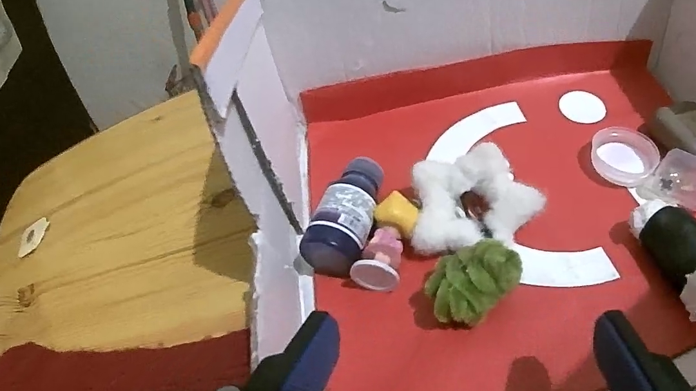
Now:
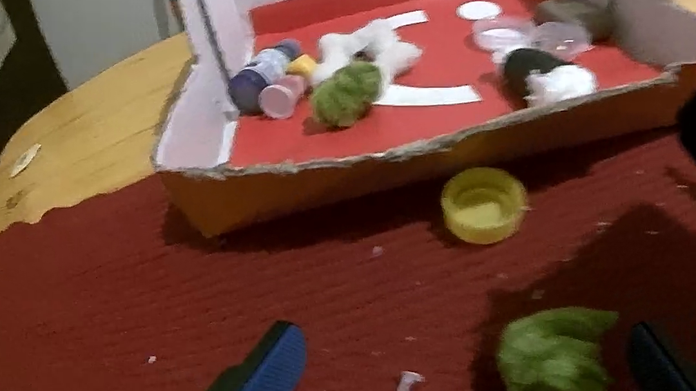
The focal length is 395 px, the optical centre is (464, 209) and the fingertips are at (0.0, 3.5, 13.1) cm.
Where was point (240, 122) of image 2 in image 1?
[316, 280]
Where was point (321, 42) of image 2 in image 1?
[414, 175]
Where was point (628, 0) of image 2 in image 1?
out of view
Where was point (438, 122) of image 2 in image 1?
[581, 317]
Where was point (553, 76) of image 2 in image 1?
out of view
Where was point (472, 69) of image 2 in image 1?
[600, 218]
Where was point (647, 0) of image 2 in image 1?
out of view
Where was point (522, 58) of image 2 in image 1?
[670, 232]
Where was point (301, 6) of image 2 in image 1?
[367, 89]
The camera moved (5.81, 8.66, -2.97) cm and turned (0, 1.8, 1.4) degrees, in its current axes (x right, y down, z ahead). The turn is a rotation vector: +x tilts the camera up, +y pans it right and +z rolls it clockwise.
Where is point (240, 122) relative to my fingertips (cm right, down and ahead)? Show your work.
In image 1: (316, 280)
Lens distortion: too large to triangulate
Depth ≈ 19.8 cm
Right of the camera ≈ -13.0 cm
Down from the camera ≈ -5.1 cm
From the fingertips = (right, down, depth) - fingertips = (-13.0, -5.1, 19.8) - (0.0, 3.5, 13.1) = (-13.0, -8.6, 6.7) cm
Between the fingers? no
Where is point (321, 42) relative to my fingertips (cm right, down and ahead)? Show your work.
In image 1: (414, 175)
Lens distortion: too large to triangulate
Depth ≈ 21.3 cm
Right of the camera ≈ -8.7 cm
Down from the camera ≈ -10.2 cm
From the fingertips = (right, down, depth) - fingertips = (-8.7, -10.2, 21.3) - (0.0, 3.5, 13.1) = (-8.7, -13.7, 8.2) cm
Between the fingers? no
